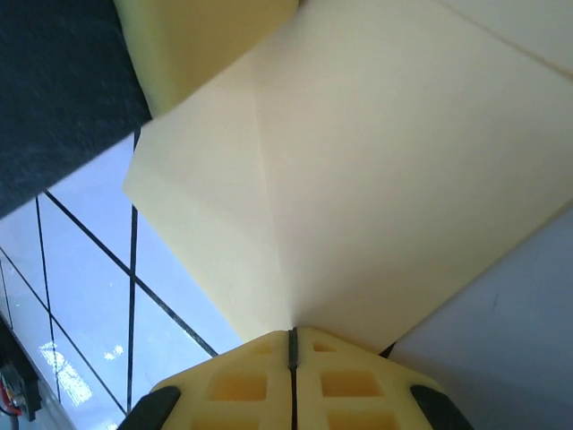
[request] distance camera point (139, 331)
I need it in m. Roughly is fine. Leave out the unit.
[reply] 0.16
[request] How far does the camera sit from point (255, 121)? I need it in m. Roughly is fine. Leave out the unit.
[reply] 0.09
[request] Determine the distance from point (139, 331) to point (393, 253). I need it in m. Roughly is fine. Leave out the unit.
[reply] 0.13
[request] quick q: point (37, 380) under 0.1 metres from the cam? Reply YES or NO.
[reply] NO.
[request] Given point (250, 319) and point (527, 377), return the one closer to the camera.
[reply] point (527, 377)
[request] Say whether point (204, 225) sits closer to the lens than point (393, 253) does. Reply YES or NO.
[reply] NO.
